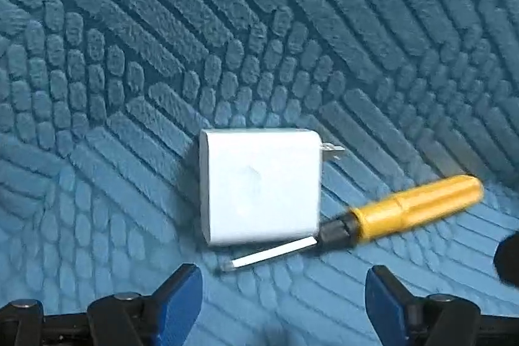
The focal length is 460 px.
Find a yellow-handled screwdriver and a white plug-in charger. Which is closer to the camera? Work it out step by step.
Yellow-handled screwdriver: pixel (415, 207), depth ≈ 24.8 cm
White plug-in charger: pixel (260, 179), depth ≈ 21.0 cm
Depths: 21.0 < 24.8
Closer to the camera: white plug-in charger
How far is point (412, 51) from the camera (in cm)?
20.4
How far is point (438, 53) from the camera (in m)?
0.209
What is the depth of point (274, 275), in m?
0.219
